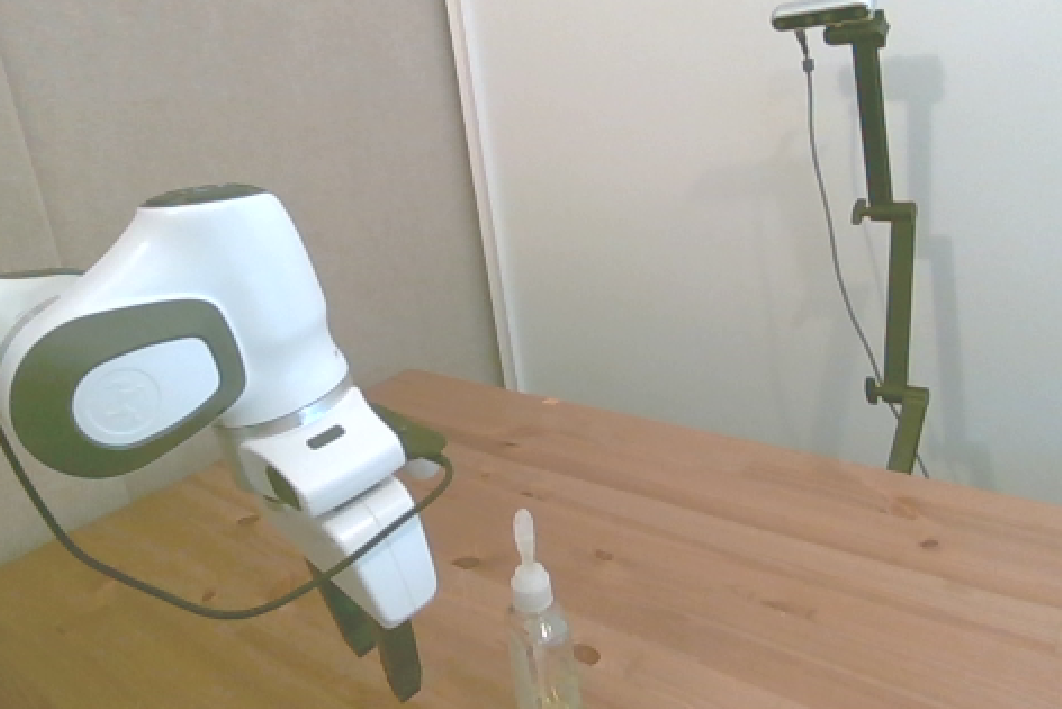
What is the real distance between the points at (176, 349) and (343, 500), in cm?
12.1
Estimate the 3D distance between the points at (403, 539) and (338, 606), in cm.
16.9
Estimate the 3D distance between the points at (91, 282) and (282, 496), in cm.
15.6
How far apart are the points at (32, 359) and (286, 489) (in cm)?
14.6
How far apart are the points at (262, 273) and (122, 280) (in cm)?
7.0
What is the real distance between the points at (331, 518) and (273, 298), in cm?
12.6
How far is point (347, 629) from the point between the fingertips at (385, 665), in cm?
4.0
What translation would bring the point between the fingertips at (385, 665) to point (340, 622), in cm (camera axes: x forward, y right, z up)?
1.5, -3.5, 2.4
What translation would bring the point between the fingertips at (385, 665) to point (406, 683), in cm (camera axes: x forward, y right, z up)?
-4.1, 2.0, 0.7
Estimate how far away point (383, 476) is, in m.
0.50
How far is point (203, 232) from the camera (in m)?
0.47
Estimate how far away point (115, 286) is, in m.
0.45
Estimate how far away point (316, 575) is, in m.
0.62
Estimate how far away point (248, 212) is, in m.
0.49
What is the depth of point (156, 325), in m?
0.44
